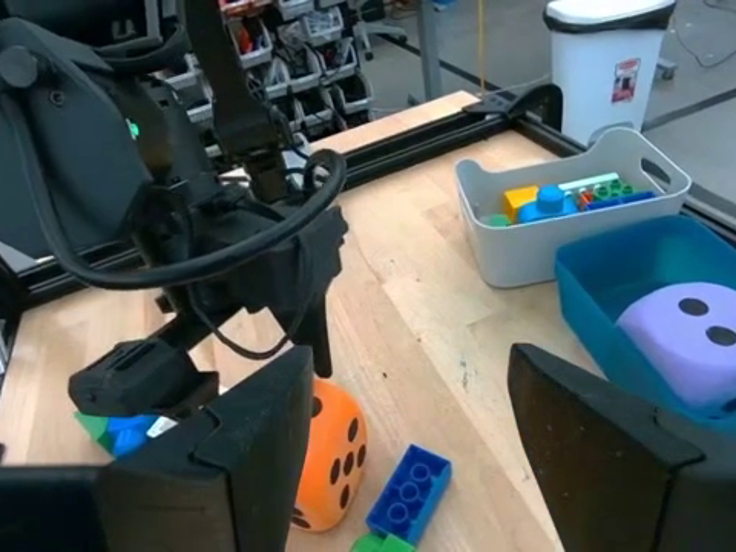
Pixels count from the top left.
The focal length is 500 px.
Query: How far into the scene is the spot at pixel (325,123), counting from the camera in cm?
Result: 231.3
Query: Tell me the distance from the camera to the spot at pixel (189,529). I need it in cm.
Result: 4.8
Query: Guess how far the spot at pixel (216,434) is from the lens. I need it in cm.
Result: 6.4
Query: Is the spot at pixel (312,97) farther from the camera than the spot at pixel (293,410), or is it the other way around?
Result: spot at pixel (312,97)
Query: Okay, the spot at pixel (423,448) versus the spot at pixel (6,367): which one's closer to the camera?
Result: spot at pixel (423,448)
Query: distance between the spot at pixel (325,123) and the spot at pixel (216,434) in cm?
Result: 237.3
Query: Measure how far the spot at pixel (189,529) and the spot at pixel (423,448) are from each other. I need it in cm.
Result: 35.5
